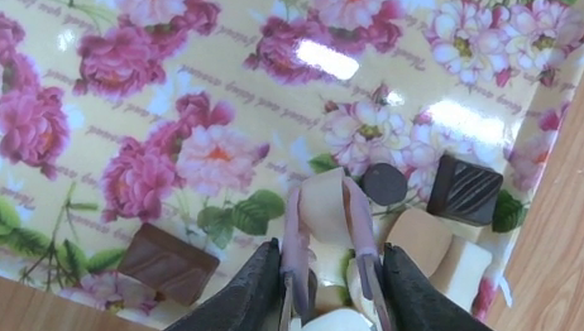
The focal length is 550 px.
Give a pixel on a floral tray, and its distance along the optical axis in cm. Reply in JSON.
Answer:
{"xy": [211, 20], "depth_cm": 23.3}

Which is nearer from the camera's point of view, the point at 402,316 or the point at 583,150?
the point at 402,316

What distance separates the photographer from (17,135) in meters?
0.232

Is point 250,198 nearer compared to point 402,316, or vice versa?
point 402,316

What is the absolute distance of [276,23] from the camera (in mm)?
234

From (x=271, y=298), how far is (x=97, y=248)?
152 mm

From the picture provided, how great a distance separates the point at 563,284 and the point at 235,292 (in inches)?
7.90

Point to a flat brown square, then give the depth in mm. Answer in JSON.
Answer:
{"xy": [168, 262], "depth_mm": 223}

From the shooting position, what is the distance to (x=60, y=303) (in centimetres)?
23.9

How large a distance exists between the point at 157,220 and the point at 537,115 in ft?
0.563

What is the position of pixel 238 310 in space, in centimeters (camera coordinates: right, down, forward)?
(-0.9, 2.6, 9.6)

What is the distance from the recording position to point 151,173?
0.234 metres

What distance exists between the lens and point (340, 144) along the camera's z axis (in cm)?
23.6

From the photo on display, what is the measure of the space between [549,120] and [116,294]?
197mm

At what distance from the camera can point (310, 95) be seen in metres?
0.235

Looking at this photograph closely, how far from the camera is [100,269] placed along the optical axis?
236mm

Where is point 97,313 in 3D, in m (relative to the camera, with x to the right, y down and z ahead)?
(-0.083, 0.064, 0.240)

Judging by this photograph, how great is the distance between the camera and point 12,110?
0.232m
